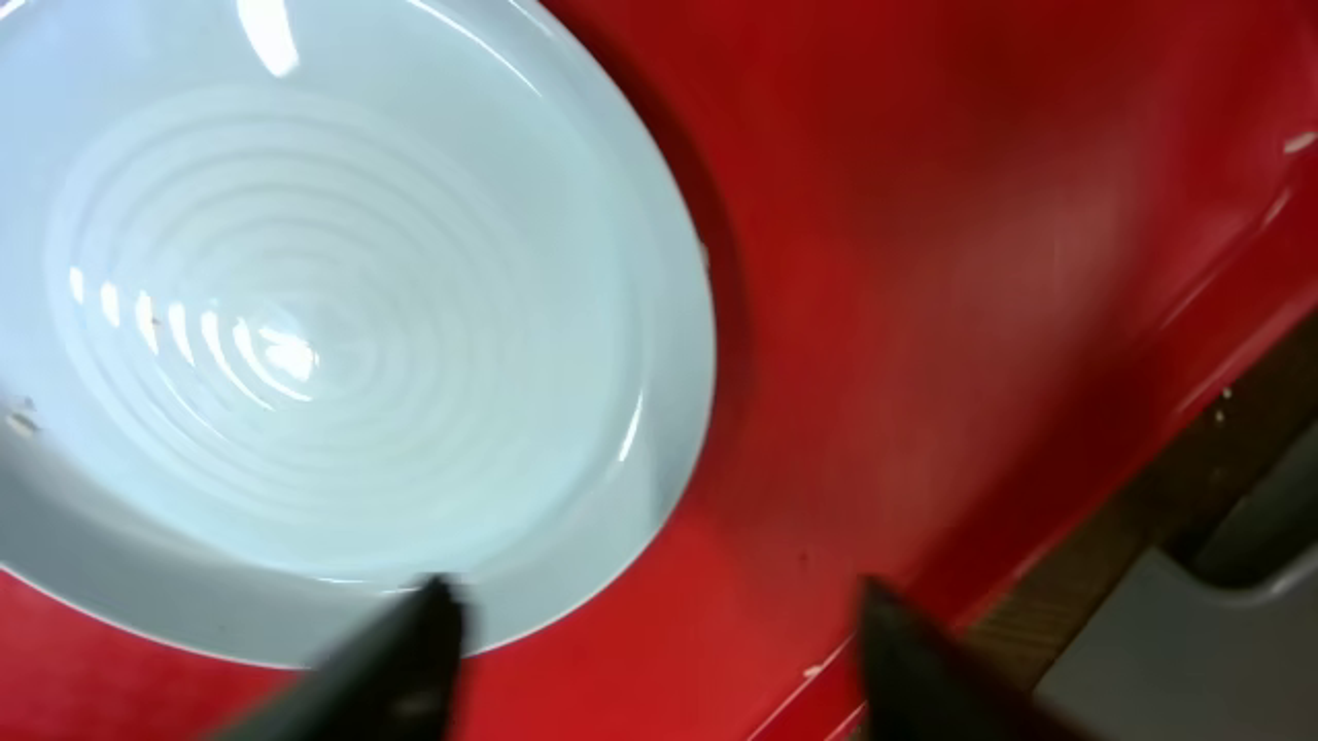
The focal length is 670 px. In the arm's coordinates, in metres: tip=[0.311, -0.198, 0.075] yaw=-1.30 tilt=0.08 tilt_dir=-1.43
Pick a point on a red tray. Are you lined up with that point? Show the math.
Red tray: pixel (999, 188)
Going straight down, the gripper lands at: (632, 362)
Error right in the image ≈ 0.086 m
Error up in the image ≈ 0.042 m
Image right, in the arm's axes = (cos(yaw), sin(yaw)) = (cos(-1.30), sin(-1.30)) = (0.267, -0.964)
Image up, in the arm's axes = (-sin(yaw), cos(yaw)) = (0.964, 0.267)
Move = error right × image right + error up × image up = 0.086 × (0.267, -0.964) + 0.042 × (0.964, 0.267) = (0.063, -0.072) m
Goal = tip + move = (0.311, -0.198) + (0.063, -0.072) = (0.374, -0.270) m
Length of the move = √(0.063² + (-0.072)²) = 0.096 m
Lined up (within 0.02 m)? 0.096 ≥ 0.02, so no
